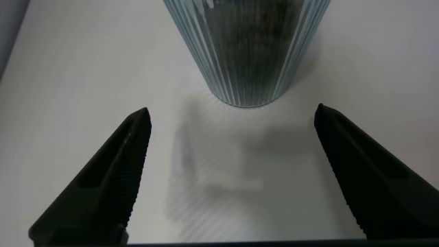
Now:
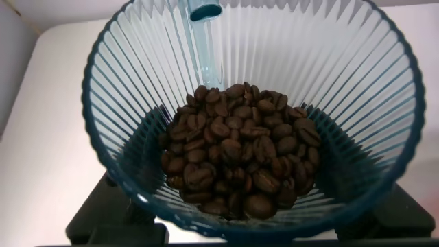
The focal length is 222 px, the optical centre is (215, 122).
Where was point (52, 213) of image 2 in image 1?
[65, 108]
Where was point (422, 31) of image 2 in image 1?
out of view
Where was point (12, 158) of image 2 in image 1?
[24, 58]
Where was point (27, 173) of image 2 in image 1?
[39, 72]
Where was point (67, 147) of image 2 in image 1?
[80, 48]
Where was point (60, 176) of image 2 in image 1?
[73, 75]
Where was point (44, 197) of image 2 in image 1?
[57, 94]
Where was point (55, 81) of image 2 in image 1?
out of view
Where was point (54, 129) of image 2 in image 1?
[67, 30]
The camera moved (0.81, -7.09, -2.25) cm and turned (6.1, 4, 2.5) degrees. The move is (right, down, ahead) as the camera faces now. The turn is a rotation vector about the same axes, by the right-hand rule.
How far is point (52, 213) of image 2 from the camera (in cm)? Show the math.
Match in image 1: (65, 108)
Lens distortion: small
Without the rotation = (65, 108) rotated by (-6.1, -4, -2.5) degrees = (41, 139)
Disparity in y = 139 − 213 = -74 px
Pixels from centre = 139 − 122 = 17 px
Depth = (focal length × move down − pixels from centre × move ahead) ÷ disparity = (222 × (-7.09) − 17 × (-2.25)) ÷ (-74) = (-1573.98 − (-38.25)) ÷ (-74) = -1535.73 ÷ (-74) = 20.8 cm
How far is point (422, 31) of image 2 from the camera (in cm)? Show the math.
Match in image 1: out of view, so can't triangulate
Depth by eye ≈ 25.9 cm
